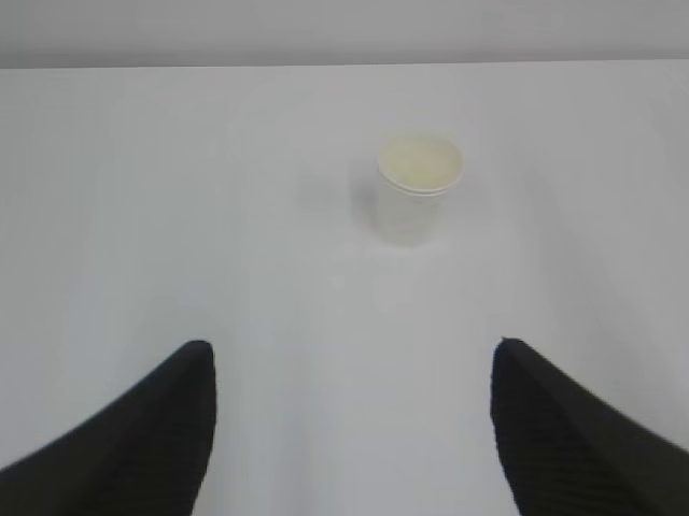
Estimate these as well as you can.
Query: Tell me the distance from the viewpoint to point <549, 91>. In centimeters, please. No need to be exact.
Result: It's about 63 centimeters away.
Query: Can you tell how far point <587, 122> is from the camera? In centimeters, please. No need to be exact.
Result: 59 centimeters.
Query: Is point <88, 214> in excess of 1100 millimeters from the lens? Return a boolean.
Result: False
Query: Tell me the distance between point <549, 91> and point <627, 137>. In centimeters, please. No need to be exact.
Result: About 10 centimeters apart.
